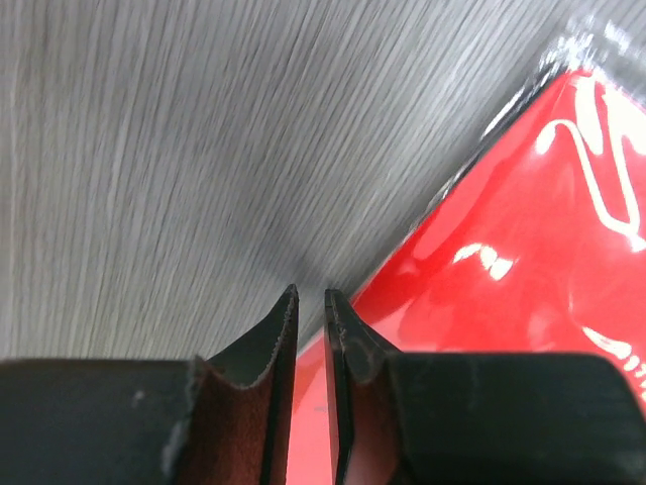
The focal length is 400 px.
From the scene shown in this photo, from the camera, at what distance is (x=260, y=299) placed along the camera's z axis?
0.159m

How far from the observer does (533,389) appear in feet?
0.109

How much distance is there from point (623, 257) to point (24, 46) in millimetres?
200

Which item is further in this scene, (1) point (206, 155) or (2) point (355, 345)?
(1) point (206, 155)

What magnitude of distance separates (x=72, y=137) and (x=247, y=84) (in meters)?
0.065

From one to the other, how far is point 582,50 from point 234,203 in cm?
11.2

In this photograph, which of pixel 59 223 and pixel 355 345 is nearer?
pixel 355 345

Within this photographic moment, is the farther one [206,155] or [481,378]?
[206,155]

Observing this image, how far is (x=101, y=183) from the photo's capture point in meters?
0.139

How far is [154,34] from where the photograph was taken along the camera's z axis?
0.369 ft

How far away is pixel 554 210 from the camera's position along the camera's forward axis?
4.86 inches

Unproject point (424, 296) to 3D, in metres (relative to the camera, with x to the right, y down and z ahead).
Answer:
(0.038, 0.019, 0.149)

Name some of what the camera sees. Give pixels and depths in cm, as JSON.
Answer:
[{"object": "red folder", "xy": [525, 263], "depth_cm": 13.5}, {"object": "desk", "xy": [201, 151], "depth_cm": 12.9}]

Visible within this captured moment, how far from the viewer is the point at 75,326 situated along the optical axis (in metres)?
0.179

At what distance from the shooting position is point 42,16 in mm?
113

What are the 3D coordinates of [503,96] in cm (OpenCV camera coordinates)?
(5.1, -4.2, 11.1)

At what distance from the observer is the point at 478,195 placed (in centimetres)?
12.5

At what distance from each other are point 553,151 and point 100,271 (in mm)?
169
